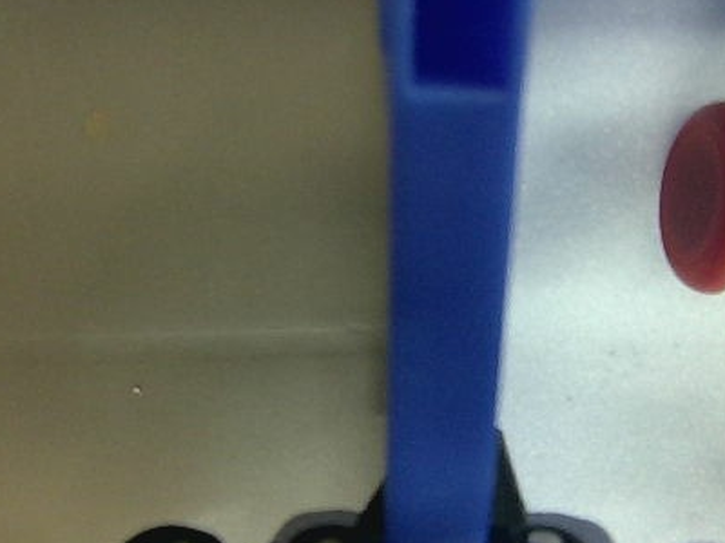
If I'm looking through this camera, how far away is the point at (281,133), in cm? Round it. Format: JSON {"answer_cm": 25}
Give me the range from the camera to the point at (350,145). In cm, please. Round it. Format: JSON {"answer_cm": 25}
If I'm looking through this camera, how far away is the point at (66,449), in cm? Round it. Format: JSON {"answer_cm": 30}
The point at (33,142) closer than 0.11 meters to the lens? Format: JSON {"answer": false}
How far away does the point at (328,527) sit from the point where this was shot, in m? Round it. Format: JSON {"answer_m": 0.12}
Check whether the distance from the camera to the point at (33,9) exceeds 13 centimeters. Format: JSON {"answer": true}
